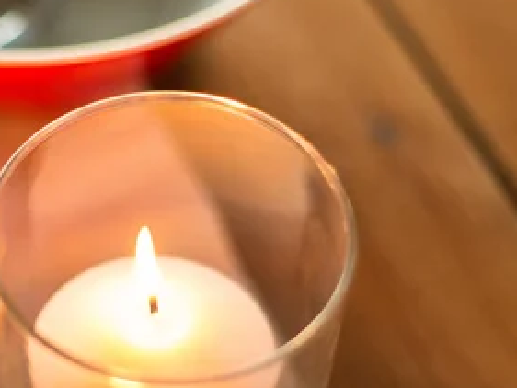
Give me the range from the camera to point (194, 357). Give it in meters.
0.512 metres, roughly.

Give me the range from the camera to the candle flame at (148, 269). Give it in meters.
0.517 metres, roughly.

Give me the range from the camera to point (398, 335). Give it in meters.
0.565 metres, roughly.

